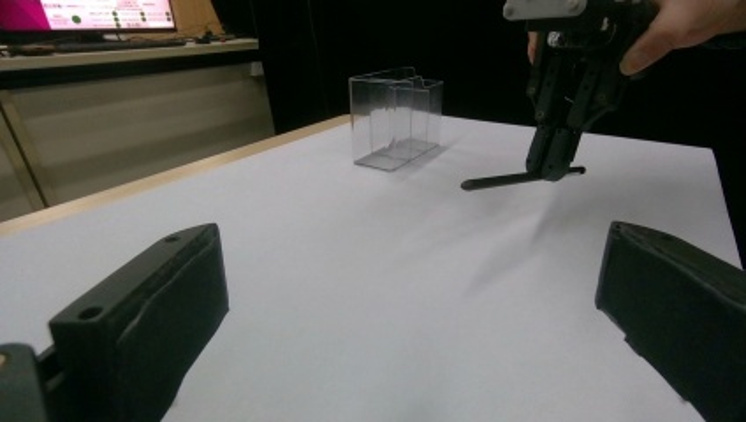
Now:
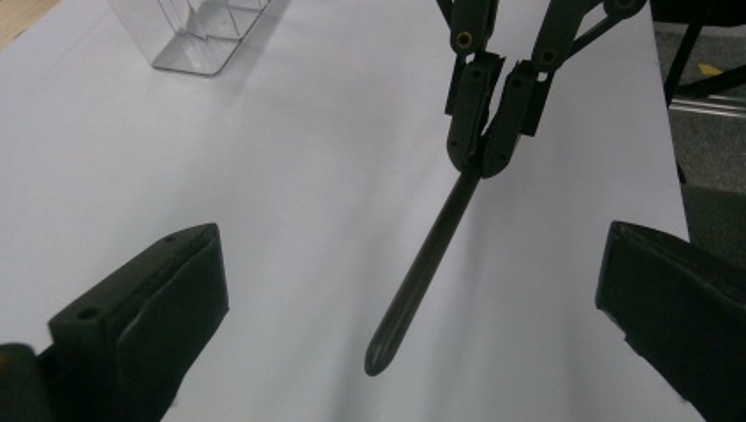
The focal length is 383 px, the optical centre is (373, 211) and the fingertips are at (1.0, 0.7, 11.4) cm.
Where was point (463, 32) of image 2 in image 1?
[540, 111]
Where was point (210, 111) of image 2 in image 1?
[383, 186]
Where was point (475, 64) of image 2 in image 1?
[543, 125]
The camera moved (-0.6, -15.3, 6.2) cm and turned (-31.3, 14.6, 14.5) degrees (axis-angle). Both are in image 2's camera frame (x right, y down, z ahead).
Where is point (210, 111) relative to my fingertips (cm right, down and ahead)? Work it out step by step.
Same point in image 1: (383, 186)
Lens distortion: small
With the camera's turn undone = (383, 186) rotated by (31.3, -14.6, -14.5) degrees = (233, -49)
Parallax in y = -49 − 111 = -160 px
Pixels from centre = -49 − 211 = -260 px
Depth = (focal length × move down − pixels from centre × move ahead) ÷ parallax = (383 × (-15.3) − (-260) × 6.2) ÷ (-160) = (-5859.9 − (-1612)) ÷ (-160) = -4247.9 ÷ (-160) = 26.5 cm
Right of the camera = (x − centre x) × depth ÷ focal length = (210 − 373) × 26.5 ÷ 383 = -11.3 cm
Down from the camera = (y − centre y) × depth ÷ focal length = (111 − 211) × 26.5 ÷ 383 = -6.9 cm
Offset = (right, down, depth) − fingertips = (-11.3, -6.9, 26.5) − (1.0, 0.7, 11.4) = (-12.3, -7.6, 15.1) cm
Between the fingers? no
